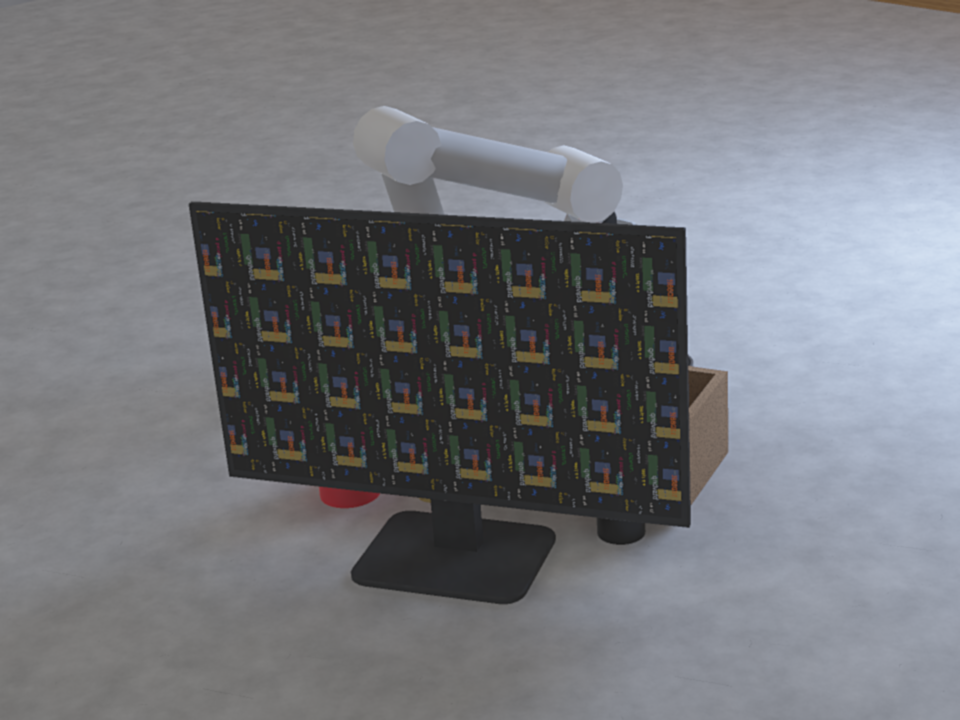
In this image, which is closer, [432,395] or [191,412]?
[432,395]

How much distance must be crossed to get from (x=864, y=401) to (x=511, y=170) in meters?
0.593

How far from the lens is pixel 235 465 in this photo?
2072 millimetres

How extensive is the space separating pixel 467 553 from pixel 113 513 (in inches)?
19.58

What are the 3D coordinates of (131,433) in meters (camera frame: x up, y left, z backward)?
(-0.106, 0.502, -2.398)

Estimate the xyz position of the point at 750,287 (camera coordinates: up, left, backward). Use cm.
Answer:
(11.9, -44.3, -273.0)

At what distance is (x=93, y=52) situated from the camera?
4514 mm

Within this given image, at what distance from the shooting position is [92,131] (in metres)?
3.821

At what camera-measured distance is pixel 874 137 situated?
339.4 cm

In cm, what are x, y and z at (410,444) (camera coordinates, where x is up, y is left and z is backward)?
(-10.0, 8.2, -197.3)

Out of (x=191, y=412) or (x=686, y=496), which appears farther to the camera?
(x=191, y=412)

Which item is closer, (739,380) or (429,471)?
(429,471)

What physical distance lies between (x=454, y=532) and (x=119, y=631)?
0.411 meters

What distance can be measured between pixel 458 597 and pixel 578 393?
285 mm

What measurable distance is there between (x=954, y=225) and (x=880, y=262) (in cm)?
21.9

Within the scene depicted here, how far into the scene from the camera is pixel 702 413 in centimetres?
209.8

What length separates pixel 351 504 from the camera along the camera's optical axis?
7.074ft

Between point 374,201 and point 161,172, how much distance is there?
0.539m

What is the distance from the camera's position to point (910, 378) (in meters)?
2.388

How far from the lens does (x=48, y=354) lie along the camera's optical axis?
8.783 feet

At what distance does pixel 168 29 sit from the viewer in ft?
15.424
